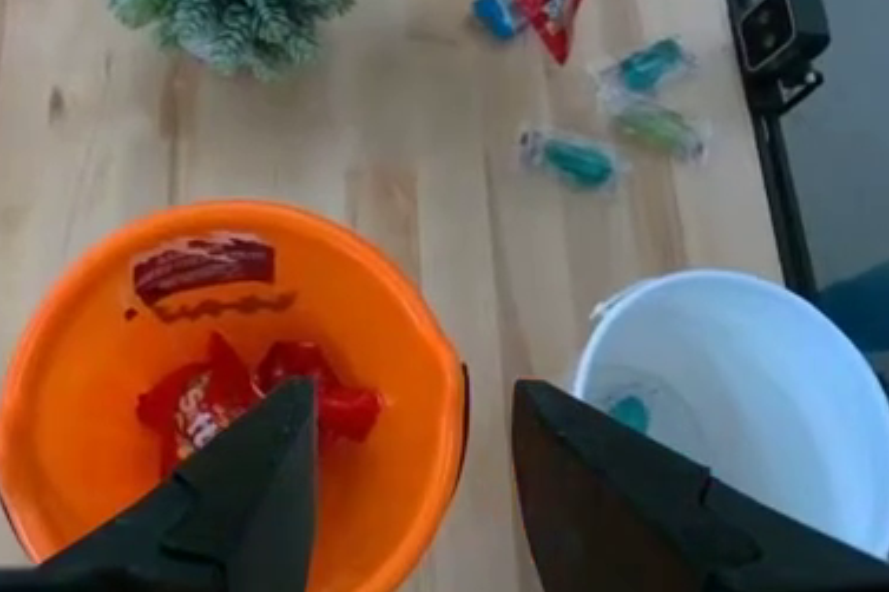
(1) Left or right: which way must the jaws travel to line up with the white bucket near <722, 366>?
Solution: Right.
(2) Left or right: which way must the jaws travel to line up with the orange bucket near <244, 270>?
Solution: Left.
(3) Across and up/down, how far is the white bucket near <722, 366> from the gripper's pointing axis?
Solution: Right: 7.2 inches, then down: 4.8 inches.
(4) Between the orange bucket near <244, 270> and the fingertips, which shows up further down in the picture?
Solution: The fingertips.
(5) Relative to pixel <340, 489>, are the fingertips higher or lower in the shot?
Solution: Higher.
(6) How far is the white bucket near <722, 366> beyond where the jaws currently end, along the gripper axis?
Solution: 10.2 inches.
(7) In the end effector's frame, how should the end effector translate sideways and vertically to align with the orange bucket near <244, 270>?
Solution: Left: 2.2 inches, then down: 2.2 inches.
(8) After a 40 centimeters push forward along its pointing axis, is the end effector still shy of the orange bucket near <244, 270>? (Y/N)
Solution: N.
